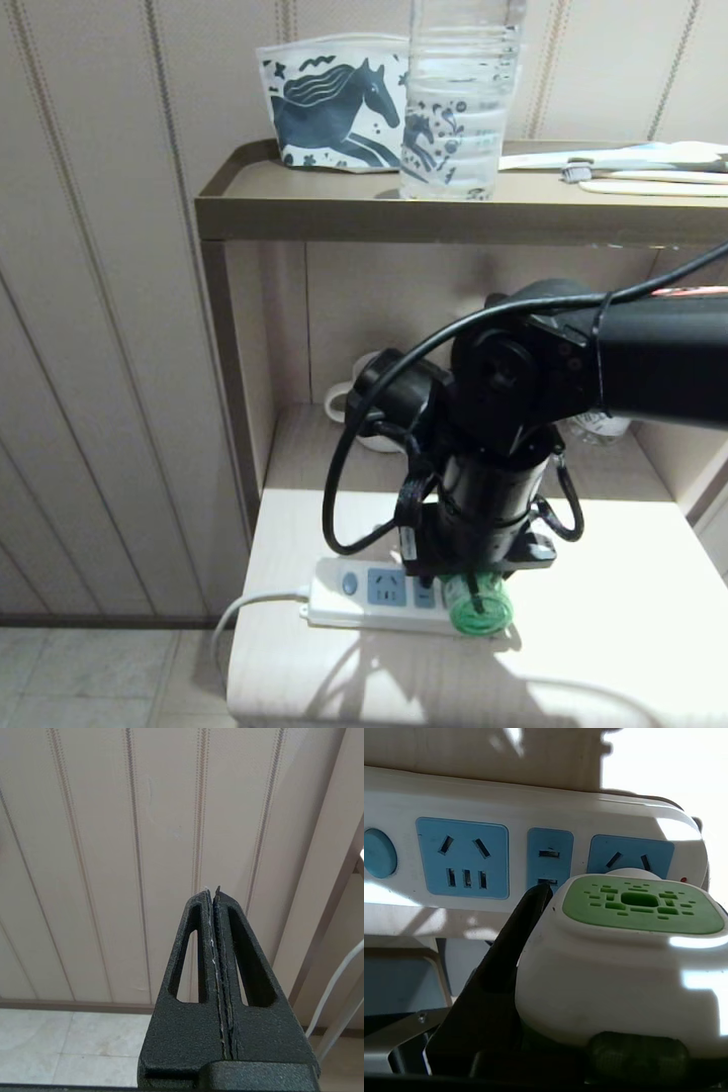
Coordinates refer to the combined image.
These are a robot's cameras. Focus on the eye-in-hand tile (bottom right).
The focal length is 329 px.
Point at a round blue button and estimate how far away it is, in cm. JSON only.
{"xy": [376, 853], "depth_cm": 14.5}
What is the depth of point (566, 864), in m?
0.150
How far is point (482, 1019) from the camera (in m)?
0.074
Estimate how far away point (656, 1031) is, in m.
0.067
